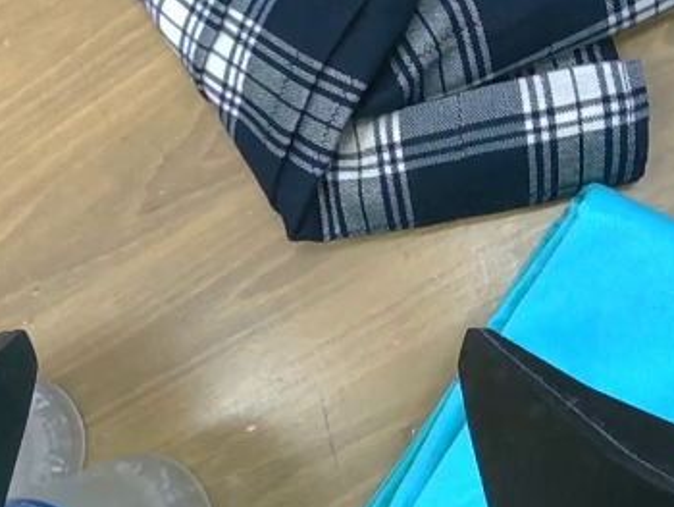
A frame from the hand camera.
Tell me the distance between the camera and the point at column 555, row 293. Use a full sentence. In this image, the depth of the point at column 555, row 293 is roughly 27.5 centimetres.
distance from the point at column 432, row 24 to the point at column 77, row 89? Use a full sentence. The point at column 432, row 24 and the point at column 77, row 89 sit about 17.9 centimetres from each other.
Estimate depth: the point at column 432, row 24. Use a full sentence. Judging by eye, the point at column 432, row 24 is 28.5 centimetres from the camera.
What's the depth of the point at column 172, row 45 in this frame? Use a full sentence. The point at column 172, row 45 lies at roughly 32.5 centimetres from the camera.
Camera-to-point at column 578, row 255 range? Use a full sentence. The distance from the camera to the point at column 578, row 255 is 27.2 centimetres.
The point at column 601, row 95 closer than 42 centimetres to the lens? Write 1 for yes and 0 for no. 1
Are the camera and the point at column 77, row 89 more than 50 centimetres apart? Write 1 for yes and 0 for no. 0
